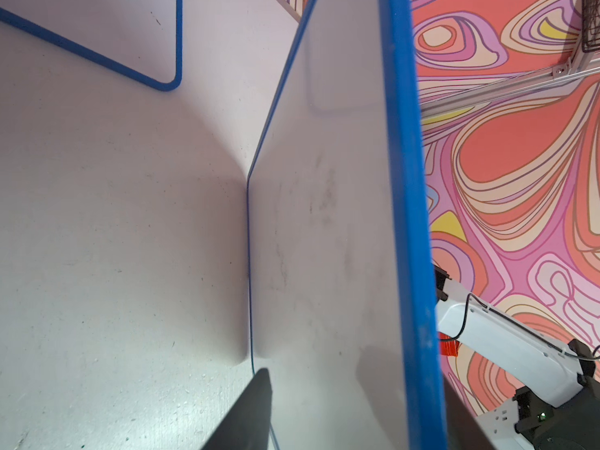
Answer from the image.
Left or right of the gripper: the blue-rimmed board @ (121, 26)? left
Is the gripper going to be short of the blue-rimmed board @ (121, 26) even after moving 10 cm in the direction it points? Yes
